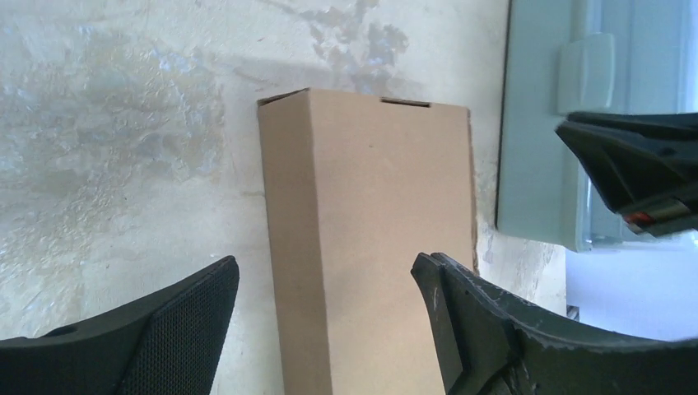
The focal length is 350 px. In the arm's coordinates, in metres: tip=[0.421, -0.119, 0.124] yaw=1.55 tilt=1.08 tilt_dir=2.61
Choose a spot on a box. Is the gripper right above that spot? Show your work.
Box: at (367, 156)
Going straight down, the gripper lands at: (224, 241)
Offset right in the picture ≈ 0.069 m
Offset up in the picture ≈ 0.056 m
Picture right, in the arm's axes = (cos(yaw), sin(yaw)) = (cos(1.55), sin(1.55)) = (0.021, 1.000)
Picture up, in the arm's axes = (-sin(yaw), cos(yaw)) = (-1.000, 0.021)
Move = offset right × picture right + offset up × picture up = 0.069 × (0.021, 1.000) + 0.056 × (-1.000, 0.021) = (-0.055, 0.070) m
Target = tip + move = (0.421, -0.119) + (-0.055, 0.070) = (0.366, -0.049) m
Length of the move = √((-0.055)² + 0.070²) = 0.089 m
Lined up (within 0.02 m)? 0.089 ≥ 0.02, so no
